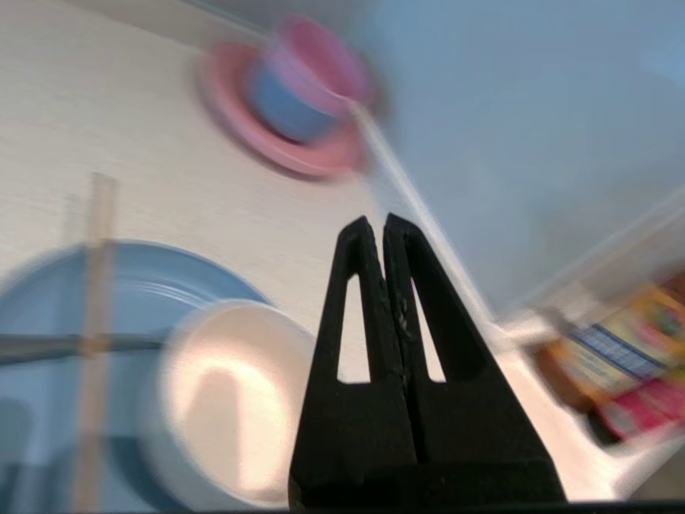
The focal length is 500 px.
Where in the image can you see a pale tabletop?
(0,137)

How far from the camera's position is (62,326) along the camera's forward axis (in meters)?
0.259

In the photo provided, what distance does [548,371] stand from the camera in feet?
1.723

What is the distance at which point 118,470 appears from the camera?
23.4 cm

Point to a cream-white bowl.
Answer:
(228, 403)

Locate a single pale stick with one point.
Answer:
(94, 326)

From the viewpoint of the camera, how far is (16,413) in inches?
8.86

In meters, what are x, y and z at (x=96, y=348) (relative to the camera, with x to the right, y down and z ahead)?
(-0.134, 0.049, 0.264)

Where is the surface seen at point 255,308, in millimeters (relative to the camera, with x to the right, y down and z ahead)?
(-49, 29, 278)

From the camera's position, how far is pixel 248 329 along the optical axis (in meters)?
0.289

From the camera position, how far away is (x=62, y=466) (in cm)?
22.3

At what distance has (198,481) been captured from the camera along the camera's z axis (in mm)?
216

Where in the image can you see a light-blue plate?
[36,304]

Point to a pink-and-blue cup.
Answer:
(304, 83)

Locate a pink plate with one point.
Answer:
(312, 152)

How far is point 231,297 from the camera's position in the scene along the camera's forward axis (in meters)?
0.330
